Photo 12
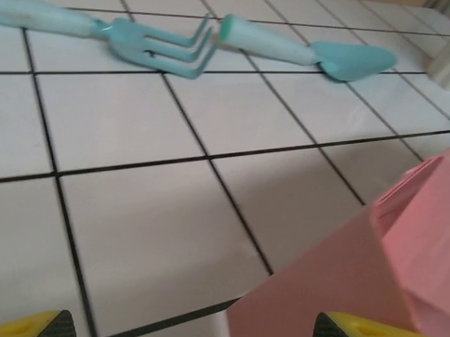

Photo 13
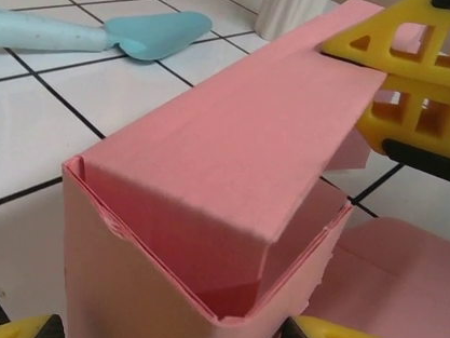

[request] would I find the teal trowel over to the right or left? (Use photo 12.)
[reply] right
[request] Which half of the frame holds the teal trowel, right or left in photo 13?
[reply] left
